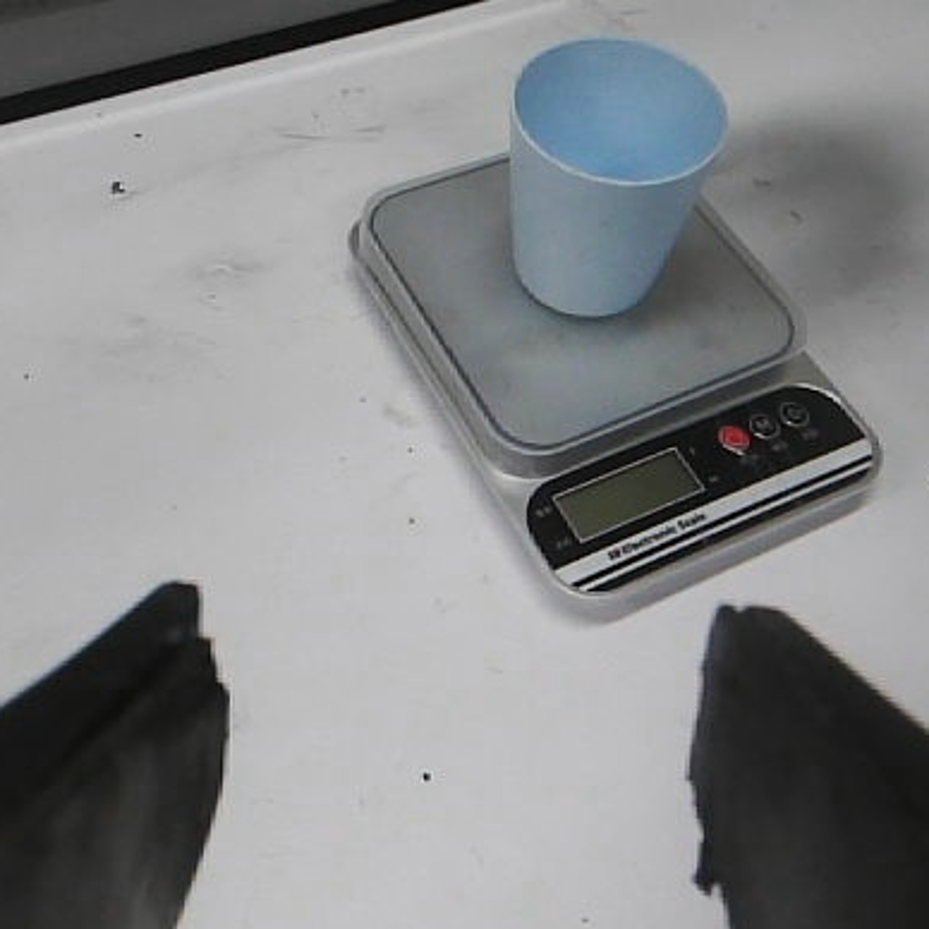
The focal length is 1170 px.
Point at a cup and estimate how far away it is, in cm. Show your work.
Position in the image: (618, 123)
Edges: (618, 39), (618, 312)
Size in pixels = 312 - 39 = 273 px
True size: about 9.9 cm
Depth = focal length * true size / size in pixels = 1170 * 9.9 / 273 = 42.4 cm
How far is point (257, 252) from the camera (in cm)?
51.5
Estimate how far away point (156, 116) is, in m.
0.561
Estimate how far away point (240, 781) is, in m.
0.377
